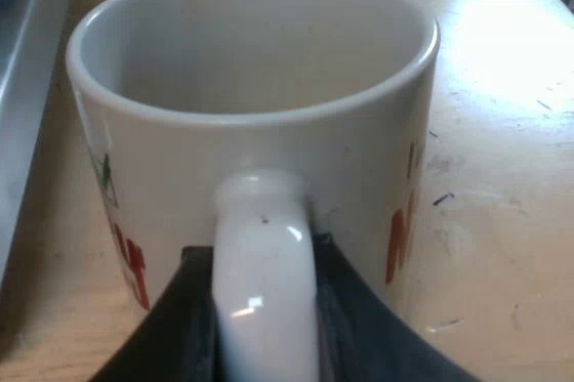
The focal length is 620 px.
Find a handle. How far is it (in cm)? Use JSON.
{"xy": [262, 269], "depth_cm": 9.5}
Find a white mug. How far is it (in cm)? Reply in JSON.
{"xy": [253, 94], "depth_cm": 19.0}
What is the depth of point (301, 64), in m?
0.183
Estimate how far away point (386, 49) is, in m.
0.161
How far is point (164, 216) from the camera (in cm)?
13.3
